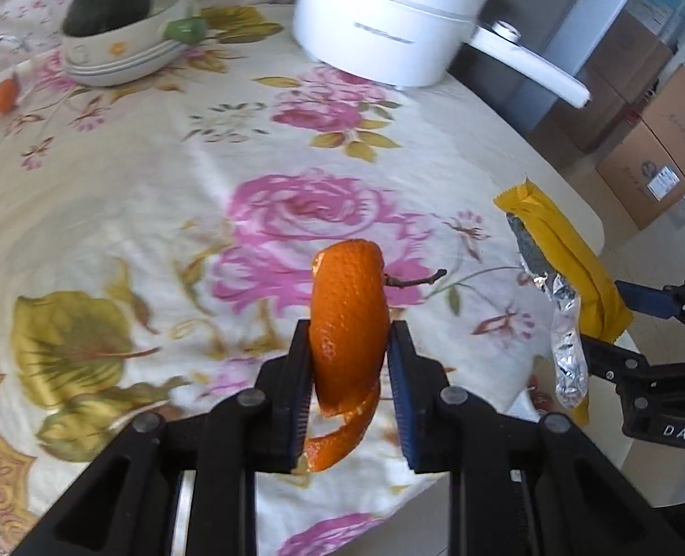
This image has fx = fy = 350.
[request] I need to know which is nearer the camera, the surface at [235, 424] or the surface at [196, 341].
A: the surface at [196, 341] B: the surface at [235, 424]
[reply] B: the surface at [235, 424]
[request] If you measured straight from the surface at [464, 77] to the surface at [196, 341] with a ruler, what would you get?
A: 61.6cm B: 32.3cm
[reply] A: 61.6cm
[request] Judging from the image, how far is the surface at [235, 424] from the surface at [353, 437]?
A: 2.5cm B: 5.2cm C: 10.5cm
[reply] B: 5.2cm
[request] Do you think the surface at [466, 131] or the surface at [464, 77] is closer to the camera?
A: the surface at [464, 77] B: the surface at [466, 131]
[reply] B: the surface at [466, 131]
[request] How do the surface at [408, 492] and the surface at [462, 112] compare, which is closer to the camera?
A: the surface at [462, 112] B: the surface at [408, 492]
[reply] B: the surface at [408, 492]
